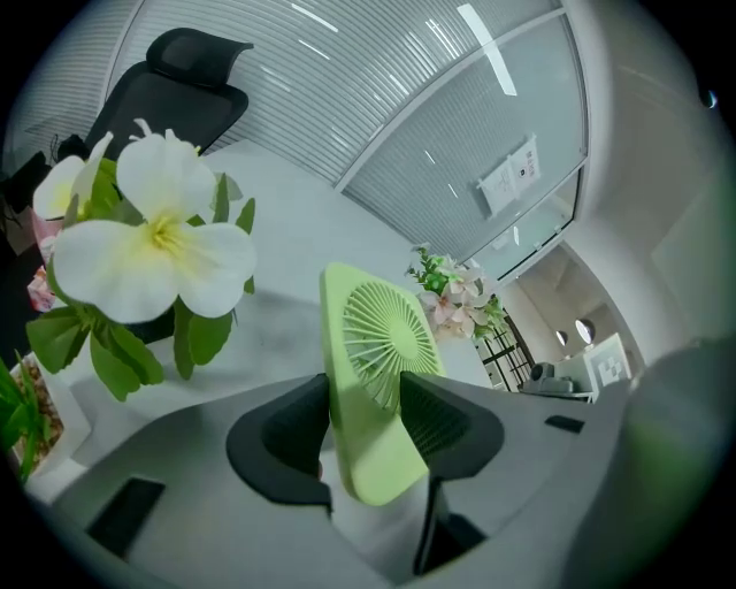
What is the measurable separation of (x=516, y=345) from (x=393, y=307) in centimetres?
238.4

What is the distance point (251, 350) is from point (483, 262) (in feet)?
5.945

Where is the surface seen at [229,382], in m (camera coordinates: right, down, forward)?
(-0.113, 0.075, 0.112)

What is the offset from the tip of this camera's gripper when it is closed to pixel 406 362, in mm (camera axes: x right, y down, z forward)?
(21, -3, 8)

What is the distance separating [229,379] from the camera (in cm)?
11.4

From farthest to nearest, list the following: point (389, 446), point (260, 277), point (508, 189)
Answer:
point (508, 189) → point (260, 277) → point (389, 446)

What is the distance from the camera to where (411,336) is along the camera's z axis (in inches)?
5.21

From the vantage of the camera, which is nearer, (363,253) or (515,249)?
(363,253)

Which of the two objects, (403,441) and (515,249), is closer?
(403,441)

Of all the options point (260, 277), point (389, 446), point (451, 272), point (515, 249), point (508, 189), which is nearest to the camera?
point (389, 446)

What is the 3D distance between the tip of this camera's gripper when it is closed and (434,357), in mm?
56

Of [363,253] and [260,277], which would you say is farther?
[363,253]

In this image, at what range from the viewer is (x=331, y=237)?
37.1 cm

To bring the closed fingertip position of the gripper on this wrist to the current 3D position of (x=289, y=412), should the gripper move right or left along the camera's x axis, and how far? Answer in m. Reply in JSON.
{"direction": "left", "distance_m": 0.038}

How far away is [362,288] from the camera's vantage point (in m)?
0.124

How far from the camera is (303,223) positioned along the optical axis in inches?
12.78

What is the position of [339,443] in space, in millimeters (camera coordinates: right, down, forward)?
(-14, 79, 73)

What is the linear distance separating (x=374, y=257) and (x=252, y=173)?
36.6 centimetres

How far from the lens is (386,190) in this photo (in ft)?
2.316

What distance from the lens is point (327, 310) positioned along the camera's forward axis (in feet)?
0.339

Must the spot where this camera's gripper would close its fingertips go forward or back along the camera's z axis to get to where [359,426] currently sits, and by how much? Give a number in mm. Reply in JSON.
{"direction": "back", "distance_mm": 29}

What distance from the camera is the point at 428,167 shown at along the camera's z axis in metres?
0.648

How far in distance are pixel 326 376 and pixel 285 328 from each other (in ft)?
0.372

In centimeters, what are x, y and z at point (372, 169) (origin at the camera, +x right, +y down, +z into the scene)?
(2.5, -49.9, 62.1)

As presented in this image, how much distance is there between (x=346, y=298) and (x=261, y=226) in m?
0.228

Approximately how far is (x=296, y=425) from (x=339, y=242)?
36.5cm

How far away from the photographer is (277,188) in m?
0.339
